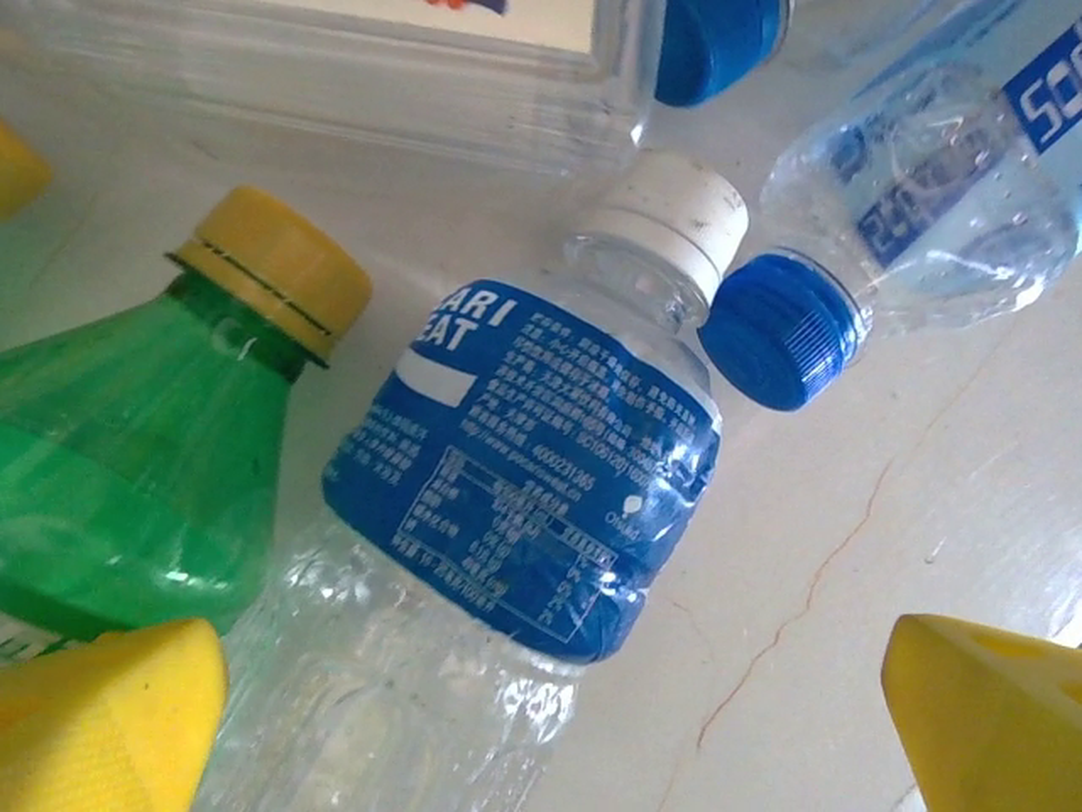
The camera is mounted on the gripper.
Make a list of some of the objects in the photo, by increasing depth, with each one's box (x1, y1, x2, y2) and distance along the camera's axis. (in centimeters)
1. green plastic bottle: [0, 188, 370, 663]; 9.9 cm
2. clear plastic container: [0, 0, 664, 171]; 10.2 cm
3. clear plastic bottle: [700, 59, 1082, 411]; 13.3 cm

